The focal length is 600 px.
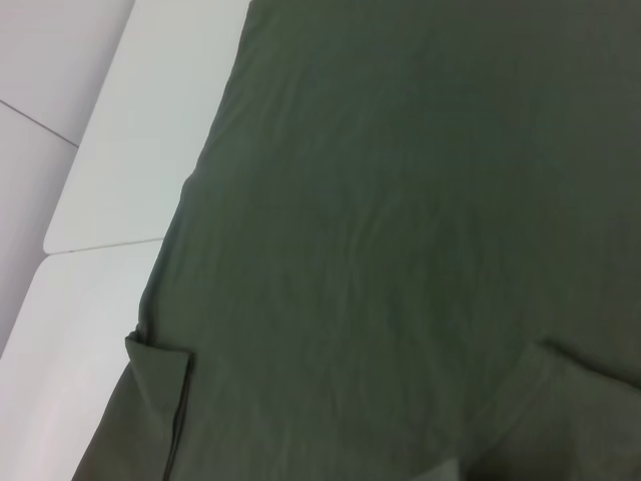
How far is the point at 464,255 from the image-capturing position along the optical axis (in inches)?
16.21

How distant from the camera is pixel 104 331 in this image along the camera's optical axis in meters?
0.647

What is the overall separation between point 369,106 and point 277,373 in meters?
0.242

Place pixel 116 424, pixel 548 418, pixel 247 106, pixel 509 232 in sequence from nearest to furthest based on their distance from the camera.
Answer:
pixel 548 418, pixel 509 232, pixel 116 424, pixel 247 106

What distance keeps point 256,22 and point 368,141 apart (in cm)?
29.0

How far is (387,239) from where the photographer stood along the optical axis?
1.503ft

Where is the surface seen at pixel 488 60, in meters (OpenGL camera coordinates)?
(0.125, 0.140, -0.472)

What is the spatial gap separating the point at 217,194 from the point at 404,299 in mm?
270

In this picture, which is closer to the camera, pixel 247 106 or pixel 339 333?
pixel 339 333

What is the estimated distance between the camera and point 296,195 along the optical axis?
0.544 meters

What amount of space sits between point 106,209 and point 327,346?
0.427 meters

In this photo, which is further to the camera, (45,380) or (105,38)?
(105,38)

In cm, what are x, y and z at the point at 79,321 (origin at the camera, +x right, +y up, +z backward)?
(-27.8, -8.9, -68.9)

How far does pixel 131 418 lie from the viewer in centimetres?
55.0

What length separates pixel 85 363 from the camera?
64.4 cm

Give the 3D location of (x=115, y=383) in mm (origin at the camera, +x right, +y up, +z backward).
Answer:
(-206, -138, -596)

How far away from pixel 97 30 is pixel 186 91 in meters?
0.290

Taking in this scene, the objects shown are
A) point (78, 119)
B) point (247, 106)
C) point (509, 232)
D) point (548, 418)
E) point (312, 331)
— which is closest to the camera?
point (548, 418)

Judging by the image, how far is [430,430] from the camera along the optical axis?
1.233 ft

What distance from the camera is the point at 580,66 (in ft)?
1.371

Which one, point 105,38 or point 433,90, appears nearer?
point 433,90

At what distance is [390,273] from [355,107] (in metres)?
0.177

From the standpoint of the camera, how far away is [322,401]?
17.14 inches
